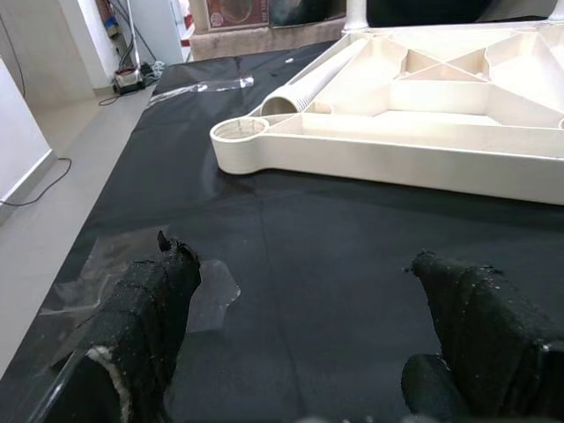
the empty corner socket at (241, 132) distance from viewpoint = 35.5 centimeters
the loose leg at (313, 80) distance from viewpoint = 41.5 centimeters
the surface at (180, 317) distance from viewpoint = 8.8 centimeters
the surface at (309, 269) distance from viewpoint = 22.8 centimeters
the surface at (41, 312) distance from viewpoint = 22.6 centimeters
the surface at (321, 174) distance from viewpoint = 32.1 centimeters
